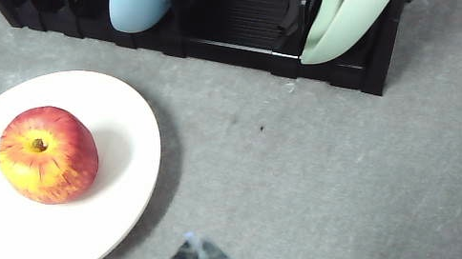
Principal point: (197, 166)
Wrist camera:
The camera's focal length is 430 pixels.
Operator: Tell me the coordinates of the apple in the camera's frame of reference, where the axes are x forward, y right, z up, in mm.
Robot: [307, -106, 6]
